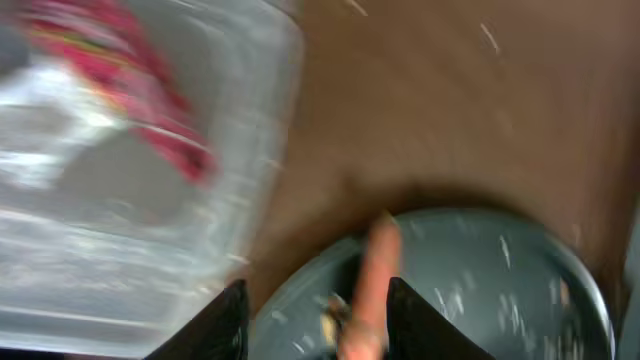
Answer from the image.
Prompt: lateral offset of the red wrapper at column 150, row 100 from the gripper fingers?
Response: left by 109 millimetres

Prompt: how much do we shift the wrist sideways to center the fingers on the orange carrot at column 372, row 285
Response: right by 38 millimetres

Prompt: How far in the gripper's pointing direction does the red wrapper at column 150, row 100 lie beyond the fingertips?
Response: around 137 millimetres

Prompt: Is the tub at column 262, row 170 left or right of the gripper, and by how much?
Response: left by 43 millimetres

